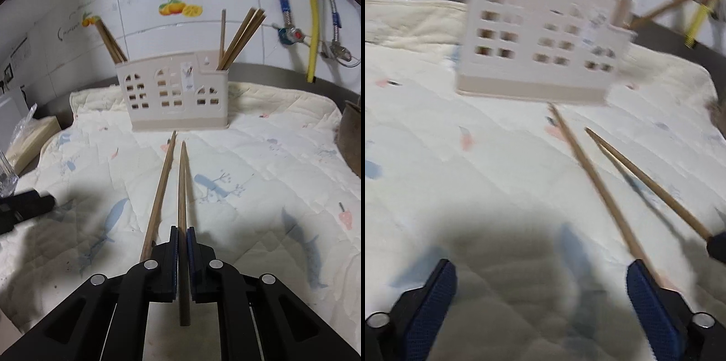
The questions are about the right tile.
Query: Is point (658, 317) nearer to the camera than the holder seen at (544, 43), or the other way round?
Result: point (658, 317)
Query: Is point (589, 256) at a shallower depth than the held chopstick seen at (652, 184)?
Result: yes
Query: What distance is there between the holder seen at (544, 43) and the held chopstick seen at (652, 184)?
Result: 6.9 in
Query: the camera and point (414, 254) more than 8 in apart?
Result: no
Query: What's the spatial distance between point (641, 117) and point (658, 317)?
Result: 12.6 in
